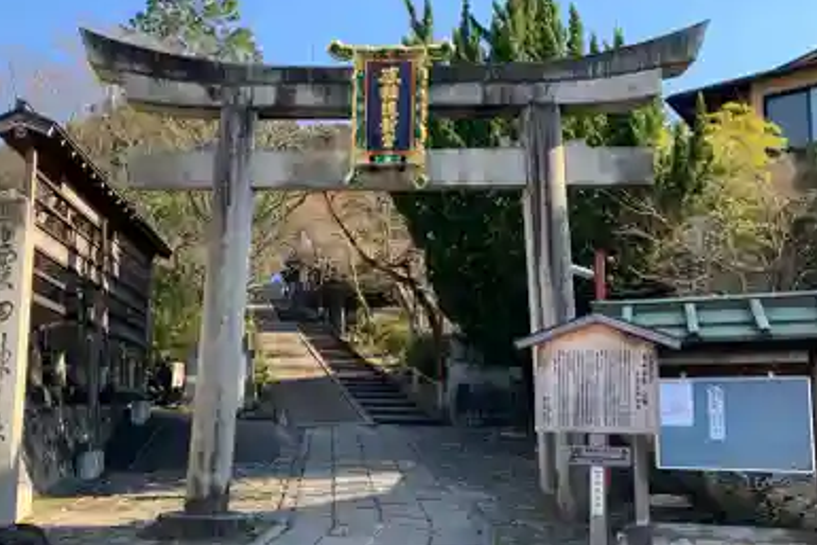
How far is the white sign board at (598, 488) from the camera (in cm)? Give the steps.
Edge pixels: (597, 466), (597, 516)
True span ≈ 36.7 cm
Span in the image = 516 − 466 = 50 px
Focal length ≈ 780 px
Depth = focal length × true span ÷ span in the image = 780 × 36.7 ÷ 50 = 572.5 cm
